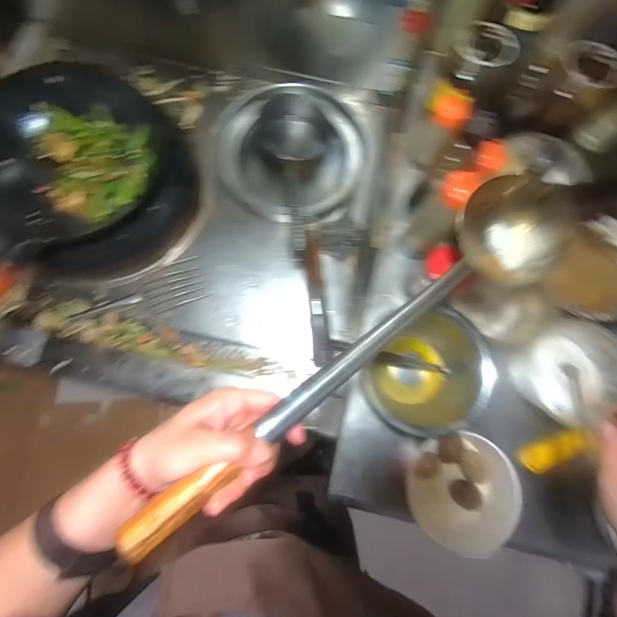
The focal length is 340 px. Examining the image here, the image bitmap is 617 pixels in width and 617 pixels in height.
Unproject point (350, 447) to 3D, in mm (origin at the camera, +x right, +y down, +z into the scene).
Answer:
(72, 236, 575)

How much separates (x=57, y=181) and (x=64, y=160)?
43mm

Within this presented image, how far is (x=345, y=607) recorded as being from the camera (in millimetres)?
252

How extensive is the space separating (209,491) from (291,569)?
99 millimetres

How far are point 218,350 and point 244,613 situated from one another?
0.490 metres

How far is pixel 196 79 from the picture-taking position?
2.596 feet

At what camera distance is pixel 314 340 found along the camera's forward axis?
674 mm

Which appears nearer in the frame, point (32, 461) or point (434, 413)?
point (434, 413)

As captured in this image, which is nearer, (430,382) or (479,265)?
(479,265)

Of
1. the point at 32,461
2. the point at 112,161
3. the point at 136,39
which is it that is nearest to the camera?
the point at 112,161

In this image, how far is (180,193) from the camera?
2.316ft

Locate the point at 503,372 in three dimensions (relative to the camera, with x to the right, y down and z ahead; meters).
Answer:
(0.345, 0.112, 0.599)

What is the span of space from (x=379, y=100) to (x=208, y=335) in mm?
670

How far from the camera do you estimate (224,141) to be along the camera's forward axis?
2.372ft

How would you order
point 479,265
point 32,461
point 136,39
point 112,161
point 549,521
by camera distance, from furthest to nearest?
1. point 32,461
2. point 136,39
3. point 112,161
4. point 549,521
5. point 479,265

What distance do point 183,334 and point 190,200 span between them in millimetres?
286

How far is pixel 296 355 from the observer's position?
0.704 metres

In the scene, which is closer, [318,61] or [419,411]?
[419,411]

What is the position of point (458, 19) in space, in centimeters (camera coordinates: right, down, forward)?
(26.5, -51.1, 60.1)

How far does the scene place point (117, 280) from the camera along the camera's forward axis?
2.296ft

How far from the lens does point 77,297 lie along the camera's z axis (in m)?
0.700

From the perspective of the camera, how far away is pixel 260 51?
91.0cm

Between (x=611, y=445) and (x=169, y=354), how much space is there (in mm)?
663
